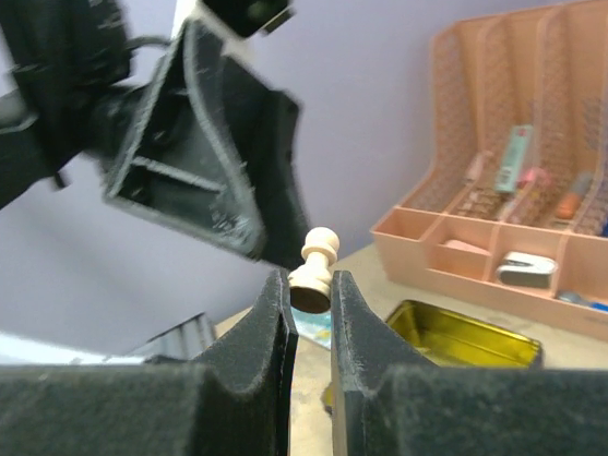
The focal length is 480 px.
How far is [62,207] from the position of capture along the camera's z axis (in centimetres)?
65.1

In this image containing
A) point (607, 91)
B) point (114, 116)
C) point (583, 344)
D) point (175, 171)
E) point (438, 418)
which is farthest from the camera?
point (607, 91)

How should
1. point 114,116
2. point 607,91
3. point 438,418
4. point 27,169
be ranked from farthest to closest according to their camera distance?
point 607,91
point 27,169
point 114,116
point 438,418

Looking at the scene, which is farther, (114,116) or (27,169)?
(27,169)

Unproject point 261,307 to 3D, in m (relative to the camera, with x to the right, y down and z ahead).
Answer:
(-0.010, 0.018, 0.109)

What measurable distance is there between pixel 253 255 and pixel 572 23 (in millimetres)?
627

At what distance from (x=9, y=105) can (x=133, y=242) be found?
0.429 meters

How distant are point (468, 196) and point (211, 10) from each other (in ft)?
1.864

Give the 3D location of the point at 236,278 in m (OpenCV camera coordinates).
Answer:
(-0.114, 0.086, 0.808)

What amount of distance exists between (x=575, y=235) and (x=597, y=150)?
10.16 inches

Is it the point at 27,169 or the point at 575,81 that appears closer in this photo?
the point at 27,169

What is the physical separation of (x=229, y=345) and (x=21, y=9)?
0.255 meters

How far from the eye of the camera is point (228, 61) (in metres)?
0.261

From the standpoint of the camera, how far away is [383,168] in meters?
0.794

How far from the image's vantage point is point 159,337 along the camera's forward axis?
78.1cm

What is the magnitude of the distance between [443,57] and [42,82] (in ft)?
2.006

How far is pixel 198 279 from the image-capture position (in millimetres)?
767

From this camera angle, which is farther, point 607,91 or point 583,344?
point 607,91

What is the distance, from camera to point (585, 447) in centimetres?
3.0

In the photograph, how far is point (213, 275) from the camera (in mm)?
773

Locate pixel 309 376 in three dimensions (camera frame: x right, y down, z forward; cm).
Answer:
(0.7, 18.9, 60.1)

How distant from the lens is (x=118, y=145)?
0.908 feet

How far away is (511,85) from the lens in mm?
721
